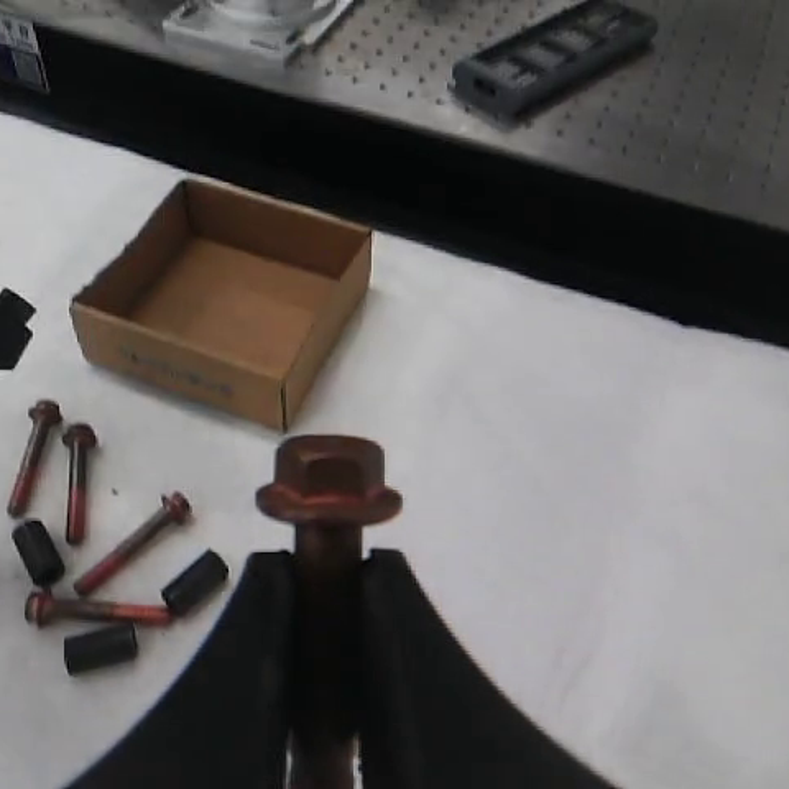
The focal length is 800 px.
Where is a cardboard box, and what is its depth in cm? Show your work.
Location: (183, 370)
Endpoints: (114, 258), (341, 336)
Span in the image = sqrt((341 - 114)**2 + (336 - 258)**2) = 240 px
True span ~ 16.2 cm
Depth = focal length * true span / span in the image = 800 * 16.2 / 240 = 54.0 cm
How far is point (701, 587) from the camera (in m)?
0.45
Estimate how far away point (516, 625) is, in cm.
43.2
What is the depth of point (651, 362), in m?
0.55
